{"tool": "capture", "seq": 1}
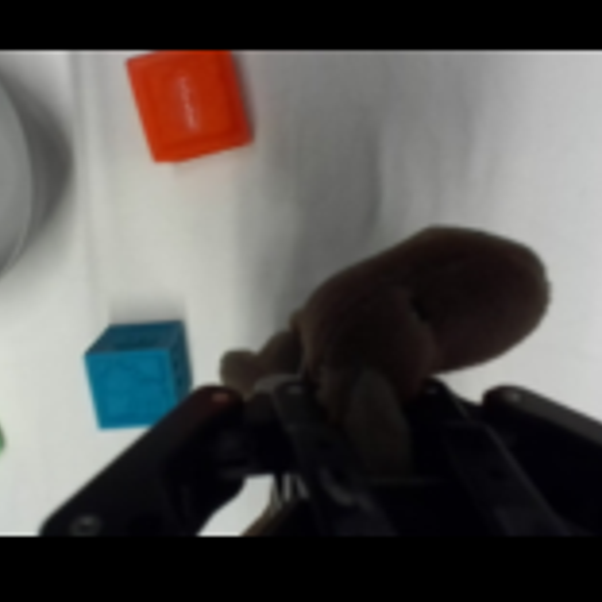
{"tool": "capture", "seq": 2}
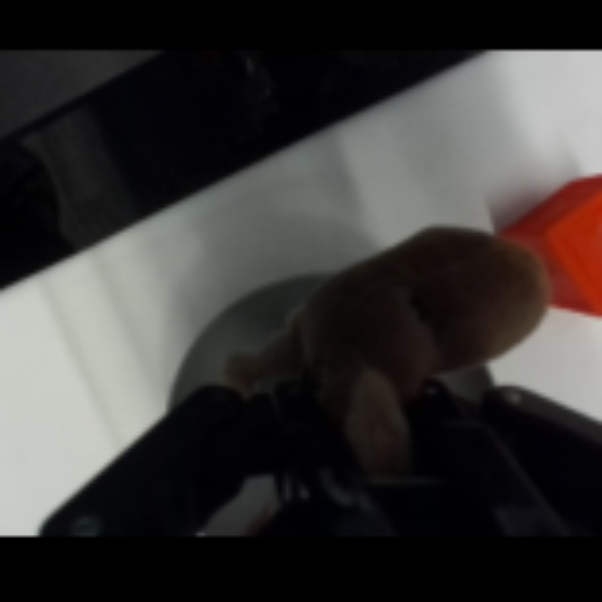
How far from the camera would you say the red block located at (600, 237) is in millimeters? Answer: 248
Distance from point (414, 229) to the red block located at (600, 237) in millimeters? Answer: 93
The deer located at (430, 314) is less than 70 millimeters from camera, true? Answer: No.
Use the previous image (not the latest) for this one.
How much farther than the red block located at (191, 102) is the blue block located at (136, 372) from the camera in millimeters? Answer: 44
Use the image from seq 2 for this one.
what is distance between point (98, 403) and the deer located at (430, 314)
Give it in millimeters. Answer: 248
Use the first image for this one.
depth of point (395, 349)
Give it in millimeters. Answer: 120
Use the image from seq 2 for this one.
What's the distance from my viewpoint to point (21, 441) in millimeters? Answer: 298
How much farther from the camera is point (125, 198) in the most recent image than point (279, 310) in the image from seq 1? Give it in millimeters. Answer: 720
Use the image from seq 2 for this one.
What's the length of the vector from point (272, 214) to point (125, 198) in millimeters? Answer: 880
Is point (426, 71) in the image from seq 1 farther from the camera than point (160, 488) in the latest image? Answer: Yes.
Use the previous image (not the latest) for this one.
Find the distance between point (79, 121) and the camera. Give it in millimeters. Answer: 292
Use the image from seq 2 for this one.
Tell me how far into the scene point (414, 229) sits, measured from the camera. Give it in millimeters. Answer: 293
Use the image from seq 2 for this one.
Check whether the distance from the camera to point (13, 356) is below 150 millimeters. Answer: No.
